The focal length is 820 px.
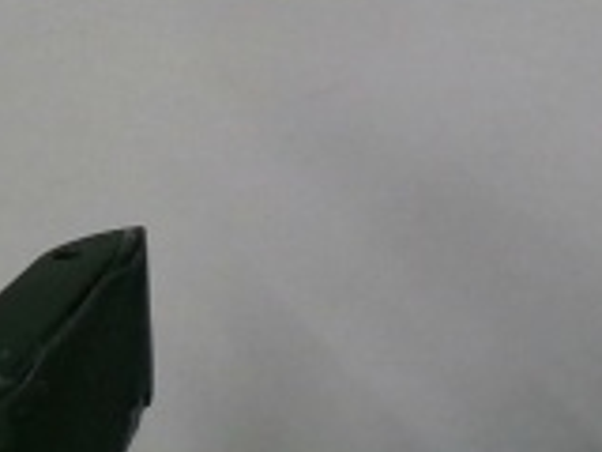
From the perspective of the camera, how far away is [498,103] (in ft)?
0.532

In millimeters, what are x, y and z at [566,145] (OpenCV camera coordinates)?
(51, -16, 153)

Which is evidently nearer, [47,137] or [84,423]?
[84,423]

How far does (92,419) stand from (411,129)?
9.9 centimetres

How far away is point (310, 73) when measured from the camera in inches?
6.91

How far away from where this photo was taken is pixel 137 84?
18.2 cm

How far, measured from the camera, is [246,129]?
16.9 cm

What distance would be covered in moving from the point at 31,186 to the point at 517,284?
9.7 cm

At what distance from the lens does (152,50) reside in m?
0.188

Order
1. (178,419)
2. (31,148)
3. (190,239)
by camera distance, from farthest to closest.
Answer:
(31,148) → (190,239) → (178,419)

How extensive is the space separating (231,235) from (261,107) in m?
0.033

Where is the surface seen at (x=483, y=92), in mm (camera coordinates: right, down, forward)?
(37, -27, 164)

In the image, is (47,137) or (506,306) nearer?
(506,306)

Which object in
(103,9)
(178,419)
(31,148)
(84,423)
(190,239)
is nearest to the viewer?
(84,423)

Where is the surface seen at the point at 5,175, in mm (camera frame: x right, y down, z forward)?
(-60, -10, 171)

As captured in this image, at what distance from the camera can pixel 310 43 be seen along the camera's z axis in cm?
18.1

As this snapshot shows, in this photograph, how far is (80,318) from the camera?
0.077 meters

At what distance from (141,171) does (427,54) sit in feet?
0.212

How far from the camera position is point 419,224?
14.8 cm

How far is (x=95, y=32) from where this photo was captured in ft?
0.637

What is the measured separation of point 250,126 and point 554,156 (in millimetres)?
61

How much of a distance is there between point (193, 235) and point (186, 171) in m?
0.016

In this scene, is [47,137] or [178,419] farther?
[47,137]
